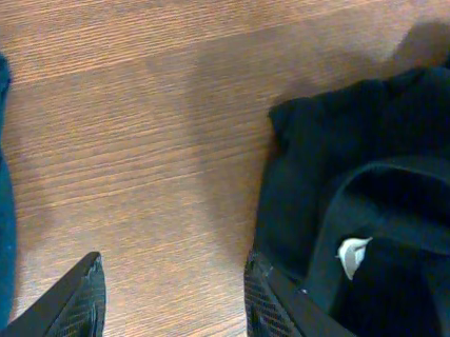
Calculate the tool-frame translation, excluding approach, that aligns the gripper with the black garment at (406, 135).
right 179 mm and down 35 mm
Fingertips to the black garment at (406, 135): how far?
about 250 mm
